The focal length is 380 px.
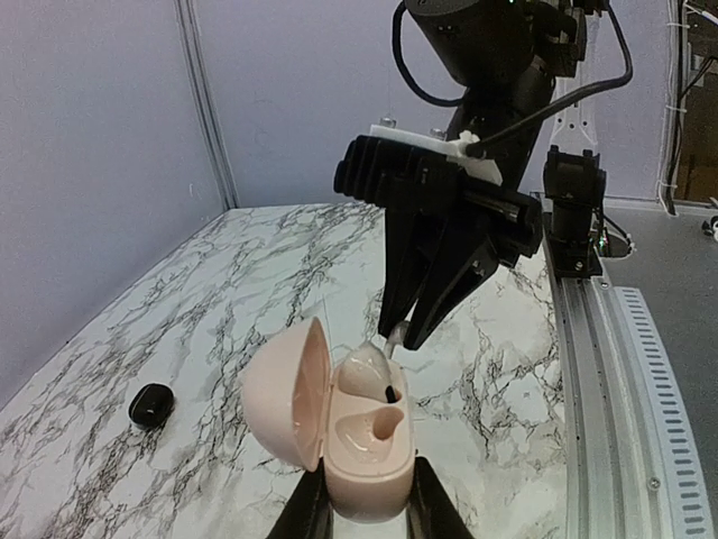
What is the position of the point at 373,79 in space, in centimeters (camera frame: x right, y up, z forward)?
(1.4, 39.2, 68.2)

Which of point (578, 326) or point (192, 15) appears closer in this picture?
point (578, 326)

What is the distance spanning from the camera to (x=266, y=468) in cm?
28.8

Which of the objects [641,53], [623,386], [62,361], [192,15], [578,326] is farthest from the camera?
[192,15]

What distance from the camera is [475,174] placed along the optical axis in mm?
184

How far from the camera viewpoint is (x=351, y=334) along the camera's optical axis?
0.426 m

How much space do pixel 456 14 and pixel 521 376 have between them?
30.5 centimetres

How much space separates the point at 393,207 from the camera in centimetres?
13.8

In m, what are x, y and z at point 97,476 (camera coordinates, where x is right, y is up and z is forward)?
(-0.272, -0.201, 0.279)

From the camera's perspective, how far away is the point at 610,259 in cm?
46.9

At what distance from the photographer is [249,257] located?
2.089 ft

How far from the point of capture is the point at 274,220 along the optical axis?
0.764 meters

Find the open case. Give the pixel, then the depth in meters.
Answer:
[357,449], 0.078 meters

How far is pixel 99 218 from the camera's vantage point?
58.1 centimetres

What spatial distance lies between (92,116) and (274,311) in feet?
1.713

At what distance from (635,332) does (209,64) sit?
0.974m

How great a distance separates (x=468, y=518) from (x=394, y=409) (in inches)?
8.21

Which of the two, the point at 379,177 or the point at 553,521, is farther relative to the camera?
the point at 553,521
